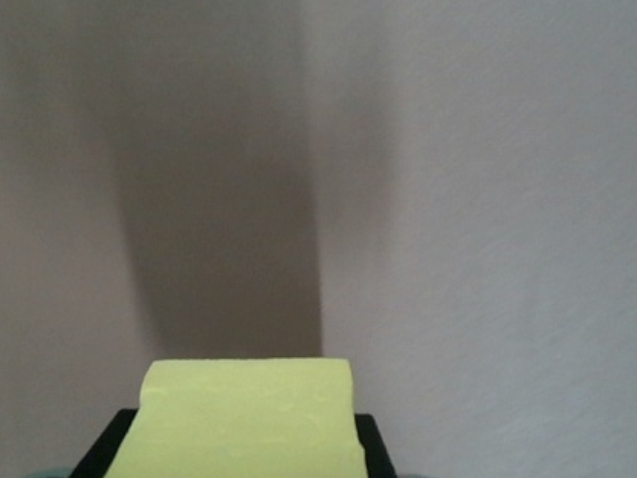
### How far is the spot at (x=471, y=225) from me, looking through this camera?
21 cm

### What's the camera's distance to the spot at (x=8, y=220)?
22 cm

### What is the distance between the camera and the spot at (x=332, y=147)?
20 cm

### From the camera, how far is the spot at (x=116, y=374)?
23 cm

